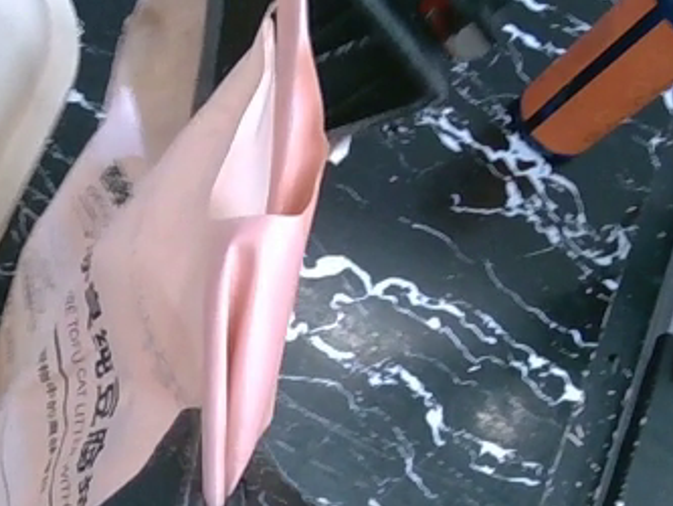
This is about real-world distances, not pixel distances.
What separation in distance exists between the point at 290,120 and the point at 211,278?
0.03 metres

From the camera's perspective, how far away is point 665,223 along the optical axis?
58.9cm

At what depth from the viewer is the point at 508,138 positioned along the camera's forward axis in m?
0.55

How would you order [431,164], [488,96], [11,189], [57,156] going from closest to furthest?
[11,189], [57,156], [431,164], [488,96]

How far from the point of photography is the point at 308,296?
0.45 metres

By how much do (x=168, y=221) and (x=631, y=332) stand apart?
0.46m

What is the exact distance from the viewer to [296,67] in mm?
126

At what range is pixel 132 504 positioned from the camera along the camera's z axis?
0.09m

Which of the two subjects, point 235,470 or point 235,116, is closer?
point 235,470

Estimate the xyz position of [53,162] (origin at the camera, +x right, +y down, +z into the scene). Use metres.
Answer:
(-0.155, -0.050, 0.422)

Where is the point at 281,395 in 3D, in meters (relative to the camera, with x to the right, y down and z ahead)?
(-0.030, 0.077, 0.423)

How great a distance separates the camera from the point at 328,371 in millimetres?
439

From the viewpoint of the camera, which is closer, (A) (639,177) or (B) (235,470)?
(B) (235,470)

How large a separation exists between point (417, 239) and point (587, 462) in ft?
0.55

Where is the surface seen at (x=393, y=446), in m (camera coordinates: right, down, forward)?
(0.031, 0.107, 0.437)

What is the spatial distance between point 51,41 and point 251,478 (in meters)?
0.30

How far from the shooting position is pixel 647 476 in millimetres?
491

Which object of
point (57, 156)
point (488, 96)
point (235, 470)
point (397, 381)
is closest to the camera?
point (235, 470)

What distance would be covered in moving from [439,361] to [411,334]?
2.3 centimetres

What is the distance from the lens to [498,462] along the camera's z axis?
45.8 cm

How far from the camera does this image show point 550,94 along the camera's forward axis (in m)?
0.53

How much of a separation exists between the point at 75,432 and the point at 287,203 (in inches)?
3.28

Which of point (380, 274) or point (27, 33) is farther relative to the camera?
point (380, 274)
